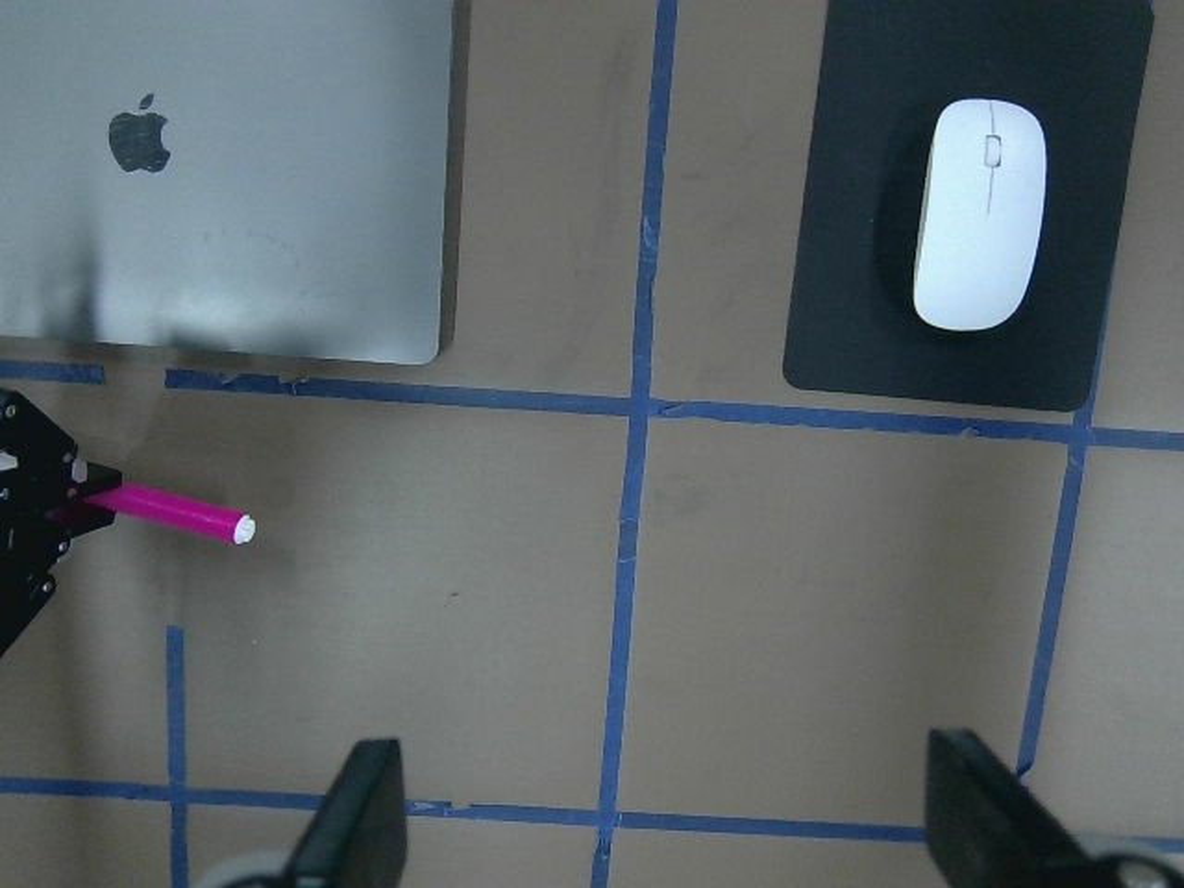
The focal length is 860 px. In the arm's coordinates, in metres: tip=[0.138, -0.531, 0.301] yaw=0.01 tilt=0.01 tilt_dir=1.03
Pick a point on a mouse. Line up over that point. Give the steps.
Mouse: pixel (979, 215)
Going straight down, the gripper lands at: (615, 495)
Error right in the image ≈ 0.179 m
Error up in the image ≈ 0.139 m
Image right, in the arm's axes = (cos(yaw), sin(yaw)) = (cos(0.01), sin(0.01)) = (1.000, 0.010)
Image up, in the arm's axes = (-sin(yaw), cos(yaw)) = (-0.010, 1.000)
Move = error right × image right + error up × image up = 0.179 × (1.000, 0.010) + 0.139 × (-0.010, 1.000) = (0.178, 0.141) m
Goal = tip + move = (0.138, -0.531) + (0.178, 0.141) = (0.316, -0.390) m
Length of the move = √(0.178² + 0.141²) = 0.227 m
Lined up before the move (within 0.02 m)? 0.227 ≥ 0.02, so no
